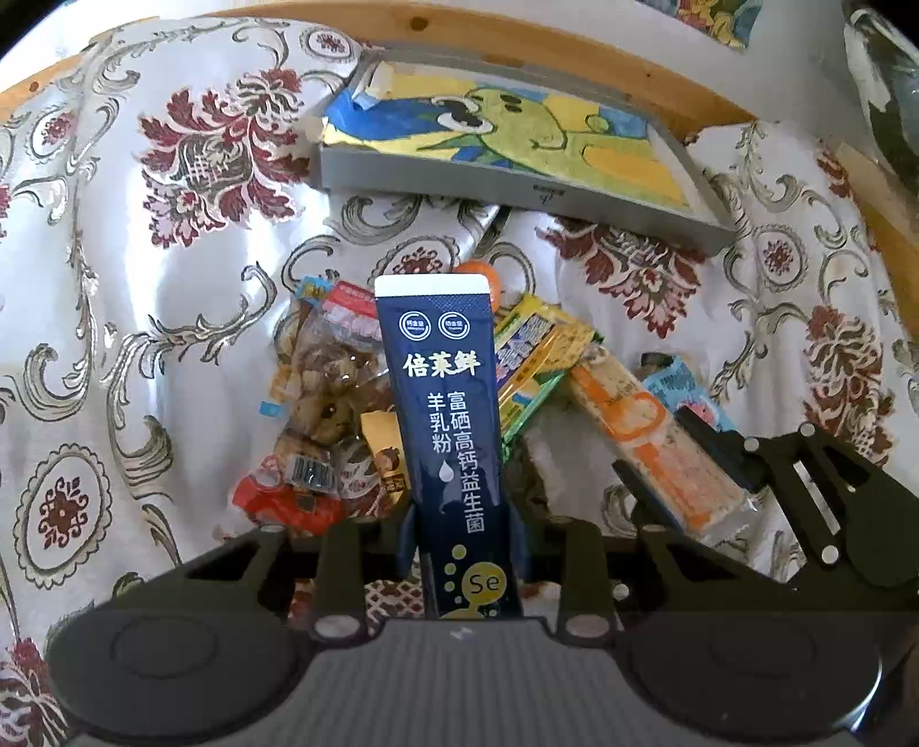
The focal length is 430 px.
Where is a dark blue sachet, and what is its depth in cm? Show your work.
Position in the image: (446, 414)
Endpoints: (404, 452), (501, 439)
Size in pixels = sqrt((501 - 404)**2 + (452 - 439)**2) = 98 px
True size ~ 3.0 cm
Depth = focal length * true size / size in pixels = 430 * 3.0 / 98 = 13.2 cm
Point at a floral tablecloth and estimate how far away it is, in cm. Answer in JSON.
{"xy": [190, 276], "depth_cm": 22.1}
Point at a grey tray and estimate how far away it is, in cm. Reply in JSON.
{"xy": [517, 196], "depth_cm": 28.6}
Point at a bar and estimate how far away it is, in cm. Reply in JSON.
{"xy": [649, 437], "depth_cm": 19.5}
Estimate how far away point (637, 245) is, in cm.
30.5
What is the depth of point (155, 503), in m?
0.154
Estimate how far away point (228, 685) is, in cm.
4.1
